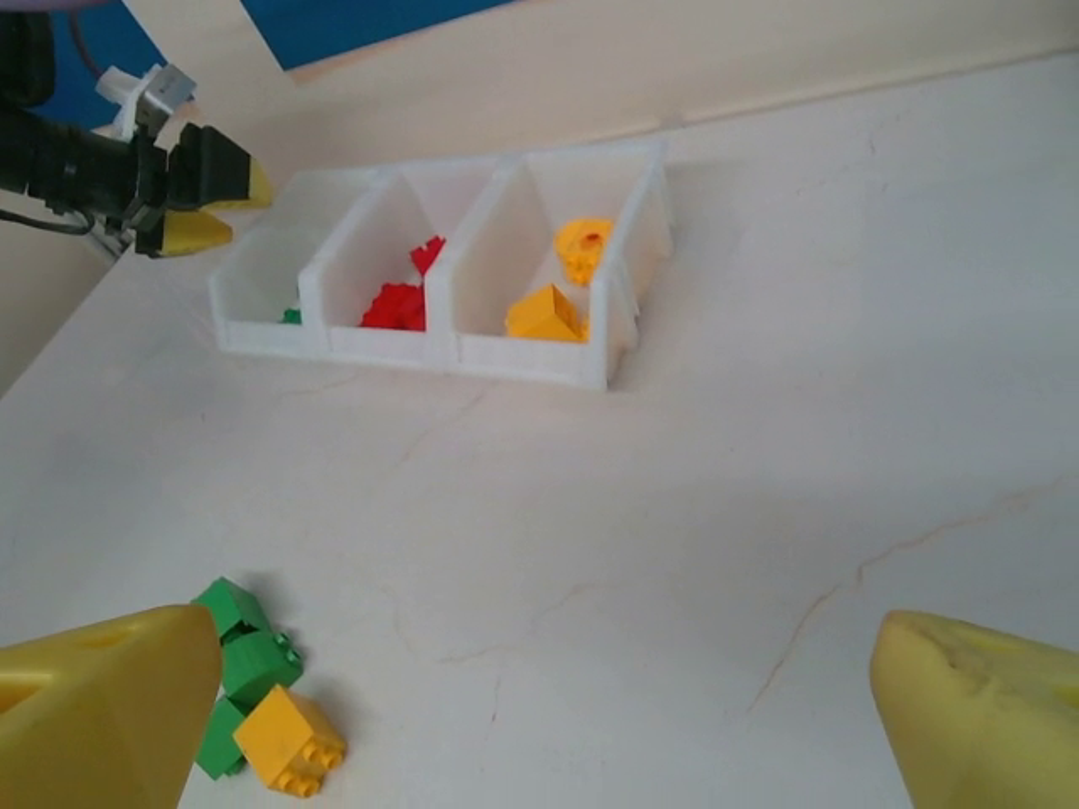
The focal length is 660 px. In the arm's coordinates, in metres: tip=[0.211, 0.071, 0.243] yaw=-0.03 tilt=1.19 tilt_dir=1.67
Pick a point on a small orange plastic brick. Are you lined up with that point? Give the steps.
Small orange plastic brick: at (290, 742)
Spot straight below the gripper: below the image
Offset right in the image ≈ -0.197 m
Offset up in the image ≈ 0.045 m
Image right, in the arm's axes = (cos(yaw), sin(yaw)) = (cos(-0.03), sin(-0.03)) = (1.000, -0.030)
Image up, in the arm's axes = (-sin(yaw), cos(yaw)) = (0.030, 1.000)
Move = offset right * image right + offset up * image up = -0.197 * (1.000, -0.030) + 0.045 * (0.030, 1.000) = (-0.196, 0.051) m
New position = tip + move = (0.211, 0.071) + (-0.196, 0.051) = (0.015, 0.122) m
Distance to move = sqrt((-0.196)^2 + 0.051^2) = 0.203 m
Lined up (within 0.02 m)? 0.203 >= 0.02, so no
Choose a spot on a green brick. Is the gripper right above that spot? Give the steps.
Green brick: at (263, 661)
Spot straight below the gripper: below the image
Offset right in the image ≈ -0.232 m
Offset up in the image ≈ 0.090 m
Image right, in the arm's axes = (cos(yaw), sin(yaw)) = (cos(-0.03), sin(-0.03)) = (1.000, -0.030)
Image up, in the arm's axes = (-sin(yaw), cos(yaw)) = (0.030, 1.000)
Move = offset right * image right + offset up * image up = -0.232 * (1.000, -0.030) + 0.090 * (0.030, 1.000) = (-0.229, 0.097) m
New position = tip + move = (0.211, 0.071) + (-0.229, 0.097) = (-0.018, 0.168) m
Distance to move = sqrt((-0.229)^2 + 0.097^2) = 0.249 m
Lined up (within 0.02 m)? 0.249 >= 0.02, so no
